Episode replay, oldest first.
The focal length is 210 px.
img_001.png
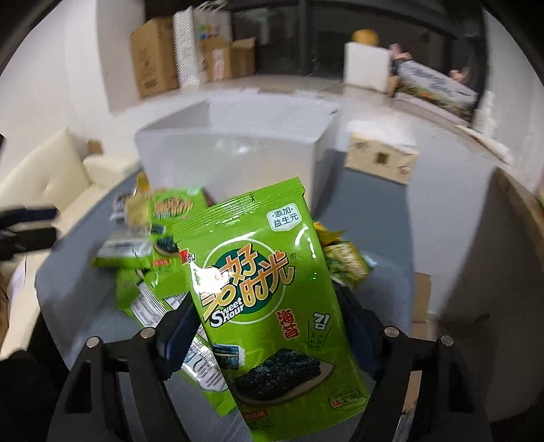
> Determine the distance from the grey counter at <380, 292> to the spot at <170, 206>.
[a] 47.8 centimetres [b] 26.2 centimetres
[b] 26.2 centimetres
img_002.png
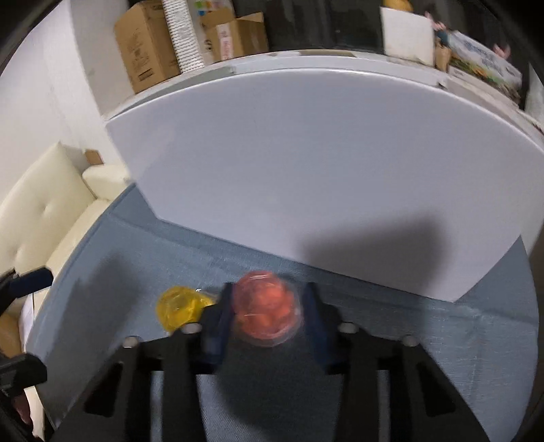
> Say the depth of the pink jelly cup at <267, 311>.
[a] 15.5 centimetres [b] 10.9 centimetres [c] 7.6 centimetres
[b] 10.9 centimetres
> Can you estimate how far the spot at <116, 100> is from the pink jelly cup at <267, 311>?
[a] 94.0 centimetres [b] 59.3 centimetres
[a] 94.0 centimetres
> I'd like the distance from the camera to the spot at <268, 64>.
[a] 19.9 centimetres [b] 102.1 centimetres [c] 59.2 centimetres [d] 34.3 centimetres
[a] 19.9 centimetres
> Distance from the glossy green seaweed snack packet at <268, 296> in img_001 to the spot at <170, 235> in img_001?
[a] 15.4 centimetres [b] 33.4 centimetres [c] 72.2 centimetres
[a] 15.4 centimetres
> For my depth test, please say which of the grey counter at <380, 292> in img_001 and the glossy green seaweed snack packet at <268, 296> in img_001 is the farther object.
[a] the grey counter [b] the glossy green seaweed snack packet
[a] the grey counter
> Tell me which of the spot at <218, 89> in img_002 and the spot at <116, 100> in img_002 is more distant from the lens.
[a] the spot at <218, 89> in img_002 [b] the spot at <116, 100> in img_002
[b] the spot at <116, 100> in img_002
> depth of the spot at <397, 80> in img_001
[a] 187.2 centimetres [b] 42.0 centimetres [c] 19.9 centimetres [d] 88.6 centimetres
[b] 42.0 centimetres
